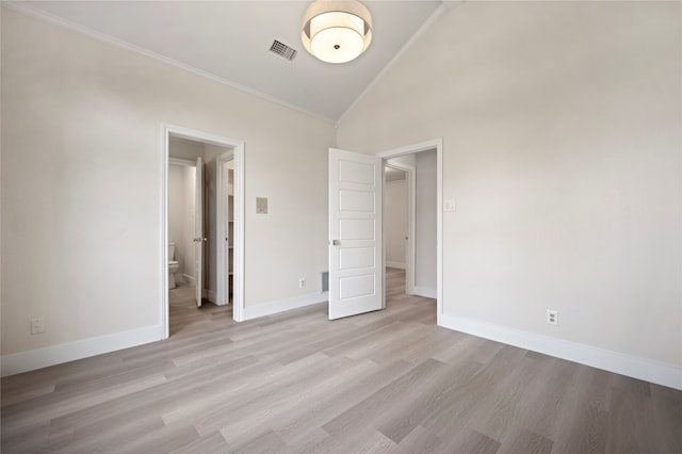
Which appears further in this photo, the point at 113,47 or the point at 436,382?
the point at 113,47

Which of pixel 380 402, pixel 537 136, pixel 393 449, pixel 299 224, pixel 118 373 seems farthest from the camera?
pixel 299 224

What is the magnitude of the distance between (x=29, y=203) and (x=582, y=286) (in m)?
4.59

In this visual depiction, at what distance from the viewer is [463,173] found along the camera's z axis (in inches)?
125

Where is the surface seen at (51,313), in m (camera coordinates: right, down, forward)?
(-2.39, 0.72, 2.39)

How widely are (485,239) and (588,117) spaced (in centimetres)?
133

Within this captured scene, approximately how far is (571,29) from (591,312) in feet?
7.98

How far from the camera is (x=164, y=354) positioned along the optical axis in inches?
103

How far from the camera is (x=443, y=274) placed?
3.34 metres

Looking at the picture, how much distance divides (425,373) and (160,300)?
2.61 meters

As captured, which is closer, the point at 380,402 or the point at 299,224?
the point at 380,402

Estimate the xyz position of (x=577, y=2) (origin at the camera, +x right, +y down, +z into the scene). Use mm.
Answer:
(2011, -1911, 2463)

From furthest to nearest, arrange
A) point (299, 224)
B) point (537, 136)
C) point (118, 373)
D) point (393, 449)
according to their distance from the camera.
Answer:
1. point (299, 224)
2. point (537, 136)
3. point (118, 373)
4. point (393, 449)

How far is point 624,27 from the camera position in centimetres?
226

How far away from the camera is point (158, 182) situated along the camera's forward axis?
2902 millimetres

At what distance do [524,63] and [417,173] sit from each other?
248 cm

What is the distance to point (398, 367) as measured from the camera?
2.37m

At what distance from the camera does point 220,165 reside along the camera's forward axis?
4.20 m

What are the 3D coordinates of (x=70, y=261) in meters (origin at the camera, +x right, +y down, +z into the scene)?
(-2.30, 0.30, 2.46)

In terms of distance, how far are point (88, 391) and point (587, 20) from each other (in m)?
4.81

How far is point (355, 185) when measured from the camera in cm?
375

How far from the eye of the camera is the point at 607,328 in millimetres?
2352
